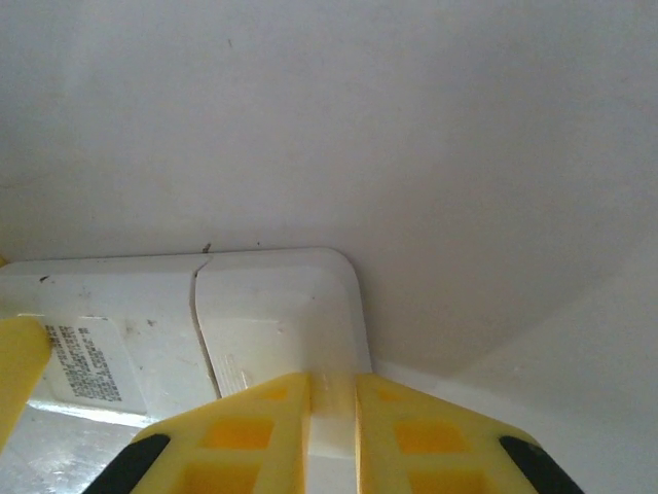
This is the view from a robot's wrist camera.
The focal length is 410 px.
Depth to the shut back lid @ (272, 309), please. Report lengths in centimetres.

It's 9.1 cm away.

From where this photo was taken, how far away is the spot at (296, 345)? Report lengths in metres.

About 0.091 m from the camera.

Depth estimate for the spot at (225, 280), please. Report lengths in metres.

0.097 m or so.

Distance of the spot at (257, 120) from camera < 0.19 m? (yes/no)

yes

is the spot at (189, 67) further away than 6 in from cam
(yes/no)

no

